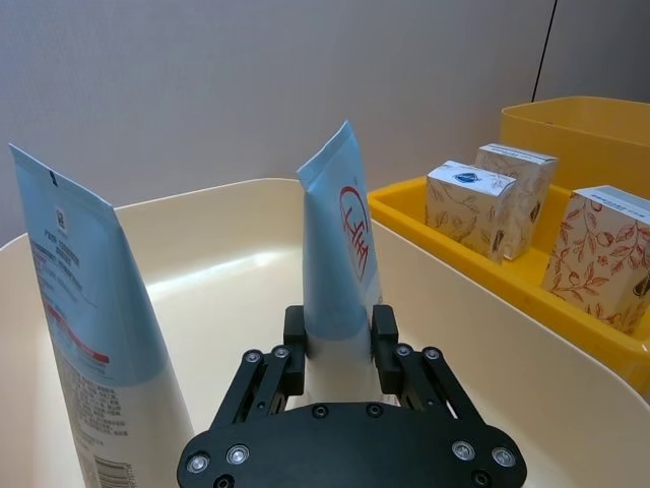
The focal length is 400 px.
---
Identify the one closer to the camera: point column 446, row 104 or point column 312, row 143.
Point column 446, row 104 and point column 312, row 143 differ in depth, and the closer of them is point column 312, row 143.

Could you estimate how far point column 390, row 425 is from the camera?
Point column 390, row 425 appears at a camera distance of 11.6 centimetres.

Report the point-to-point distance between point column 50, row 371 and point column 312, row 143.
The Euclidean distance from point column 50, row 371 to point column 312, row 143 measures 28.3 centimetres.

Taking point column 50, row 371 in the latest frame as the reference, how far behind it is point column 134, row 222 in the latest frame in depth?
How much farther point column 134, row 222 in the latest frame is than point column 50, row 371 in the latest frame from the camera: 6.7 centimetres.

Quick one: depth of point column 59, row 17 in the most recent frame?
The image puts point column 59, row 17 in the most recent frame at a depth of 25.4 centimetres.

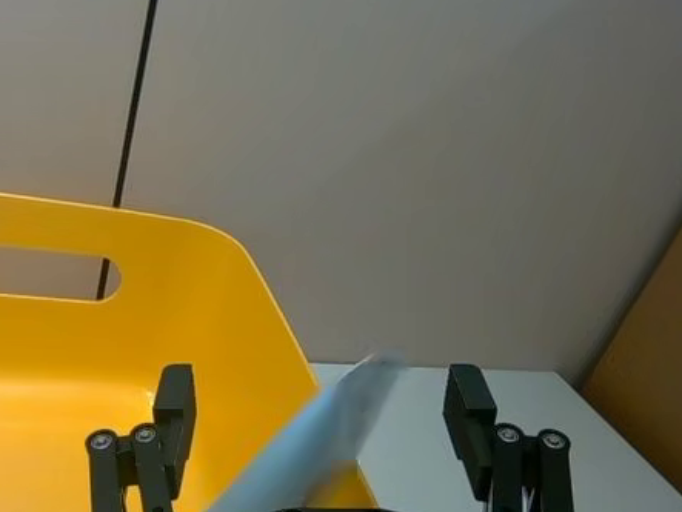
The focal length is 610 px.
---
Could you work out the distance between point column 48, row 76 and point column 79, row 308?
The straight-line distance between point column 48, row 76 and point column 79, row 308 is 13.0 centimetres.

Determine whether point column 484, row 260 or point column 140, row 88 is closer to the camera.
Looking at point column 484, row 260 and point column 140, row 88, the camera sits closer to point column 140, row 88.

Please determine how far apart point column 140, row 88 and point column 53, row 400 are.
The distance of point column 140, row 88 from point column 53, row 400 is about 18.9 centimetres.

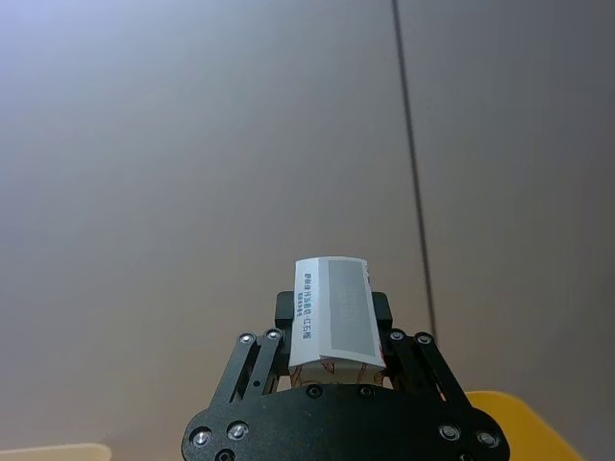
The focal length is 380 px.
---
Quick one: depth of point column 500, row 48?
The camera is separated from point column 500, row 48 by 40.1 centimetres.

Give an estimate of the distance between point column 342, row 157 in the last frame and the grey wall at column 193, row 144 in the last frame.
Point column 342, row 157 in the last frame and the grey wall at column 193, row 144 in the last frame are 17.2 centimetres apart.

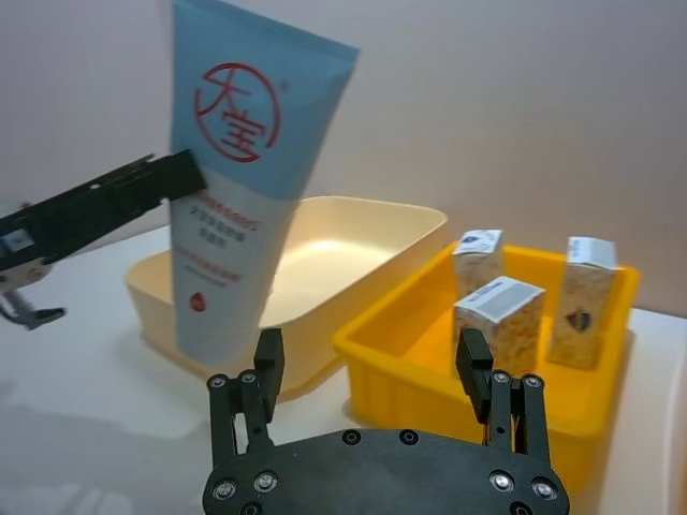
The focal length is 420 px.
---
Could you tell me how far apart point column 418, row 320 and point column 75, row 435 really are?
A straight line from point column 418, row 320 to point column 75, row 435 would be 31.6 centimetres long.

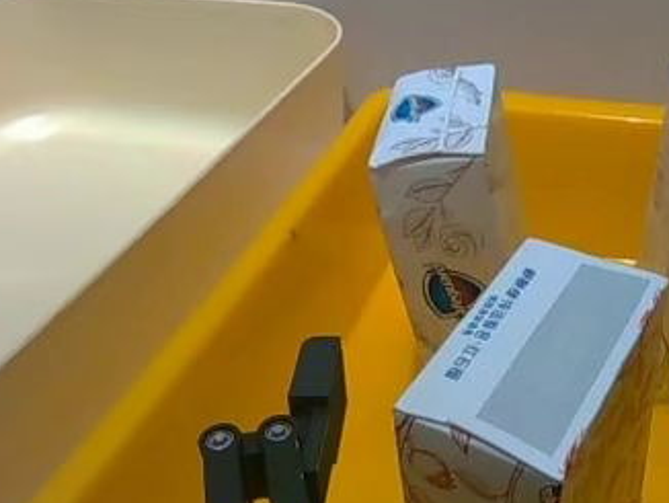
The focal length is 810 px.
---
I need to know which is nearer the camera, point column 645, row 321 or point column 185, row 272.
Looking at point column 645, row 321 and point column 185, row 272, the camera sits closer to point column 645, row 321.

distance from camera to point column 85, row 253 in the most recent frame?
Relative to the camera, point column 85, row 253 in the most recent frame sits at a depth of 40.1 centimetres.

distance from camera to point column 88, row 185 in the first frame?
Along the camera's viewing axis, point column 88, row 185 in the first frame is 30.7 centimetres out.

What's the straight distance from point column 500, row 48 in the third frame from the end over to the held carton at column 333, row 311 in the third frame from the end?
Measured point to point, point column 500, row 48 in the third frame from the end and the held carton at column 333, row 311 in the third frame from the end are 39.0 centimetres apart.

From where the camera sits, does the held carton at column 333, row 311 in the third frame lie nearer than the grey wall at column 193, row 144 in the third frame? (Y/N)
Y.

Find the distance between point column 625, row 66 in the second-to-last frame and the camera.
From where the picture was taken, point column 625, row 66 in the second-to-last frame is about 38.8 centimetres away.

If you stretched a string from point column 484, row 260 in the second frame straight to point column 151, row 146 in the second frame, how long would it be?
The actual distance between point column 484, row 260 in the second frame and point column 151, row 146 in the second frame is close to 26.3 centimetres.

